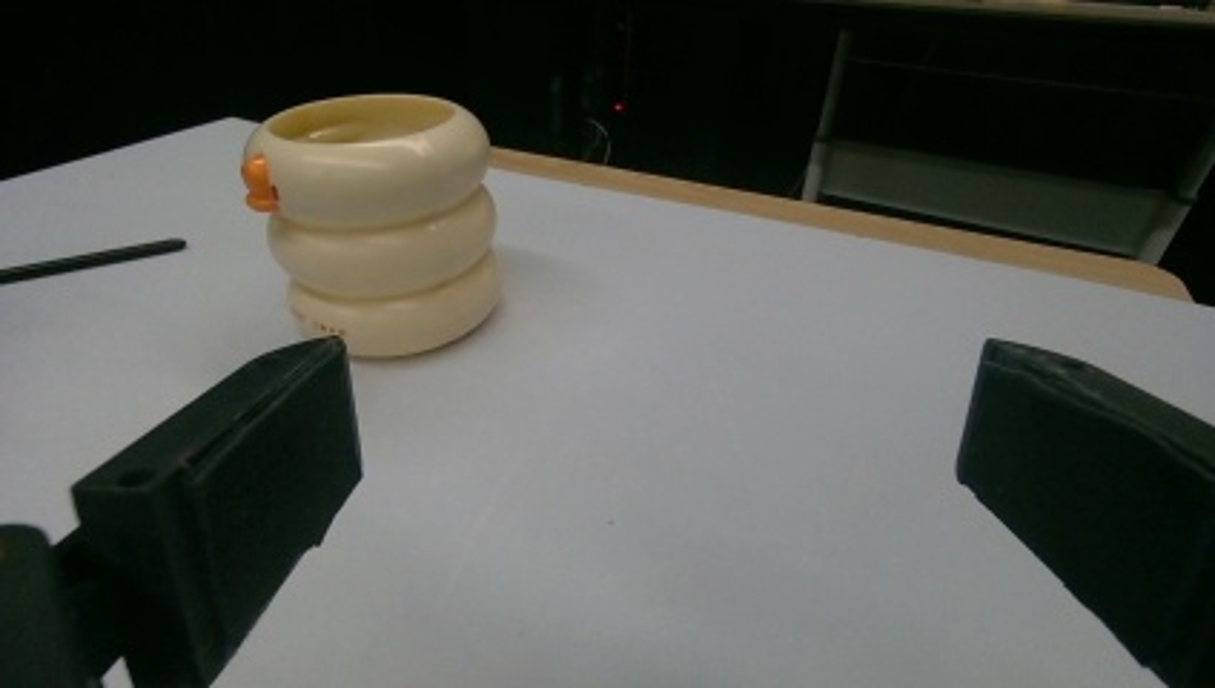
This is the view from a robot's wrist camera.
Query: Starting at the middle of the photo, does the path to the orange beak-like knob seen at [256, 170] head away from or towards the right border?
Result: away from
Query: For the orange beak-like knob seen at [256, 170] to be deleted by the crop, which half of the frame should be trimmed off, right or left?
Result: left
